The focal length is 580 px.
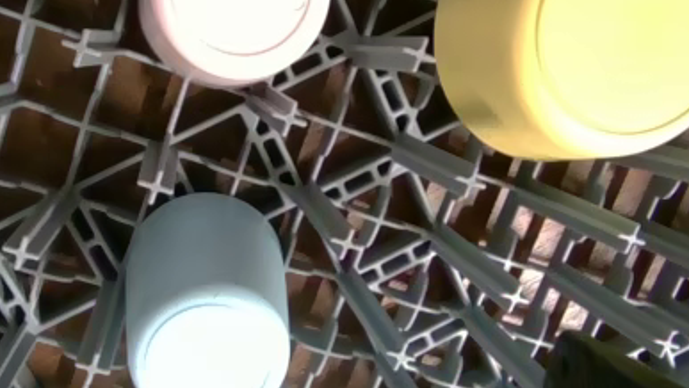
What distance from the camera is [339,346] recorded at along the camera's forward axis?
12.94 inches

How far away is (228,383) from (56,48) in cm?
17.1

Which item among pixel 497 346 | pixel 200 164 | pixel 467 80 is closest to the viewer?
pixel 467 80

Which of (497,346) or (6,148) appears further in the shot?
(497,346)

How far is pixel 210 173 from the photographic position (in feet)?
0.922

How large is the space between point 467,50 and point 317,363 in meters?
0.184

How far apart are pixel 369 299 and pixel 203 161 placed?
0.347ft

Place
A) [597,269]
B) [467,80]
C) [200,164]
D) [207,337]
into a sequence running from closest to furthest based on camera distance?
[207,337] → [467,80] → [200,164] → [597,269]

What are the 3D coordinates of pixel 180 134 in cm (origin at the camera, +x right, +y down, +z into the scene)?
(-8.0, -2.9, 27.3)

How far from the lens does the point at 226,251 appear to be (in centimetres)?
22.1

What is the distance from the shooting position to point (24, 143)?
0.260 metres

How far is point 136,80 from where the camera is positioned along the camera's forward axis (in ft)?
0.871

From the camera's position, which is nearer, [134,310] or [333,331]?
[134,310]

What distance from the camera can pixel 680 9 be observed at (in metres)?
0.230

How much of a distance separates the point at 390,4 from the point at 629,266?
0.685ft

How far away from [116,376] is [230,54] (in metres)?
0.206

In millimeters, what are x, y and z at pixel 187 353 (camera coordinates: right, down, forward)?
(-55, 55, 200)

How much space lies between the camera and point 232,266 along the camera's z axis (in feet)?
0.697

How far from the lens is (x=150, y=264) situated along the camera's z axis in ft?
0.738

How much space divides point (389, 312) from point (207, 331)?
15.0 centimetres

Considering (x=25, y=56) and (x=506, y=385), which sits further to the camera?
(x=506, y=385)

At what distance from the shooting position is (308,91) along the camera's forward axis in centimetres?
29.0

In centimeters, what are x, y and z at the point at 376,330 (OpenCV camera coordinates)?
(1.3, 6.1, 27.0)
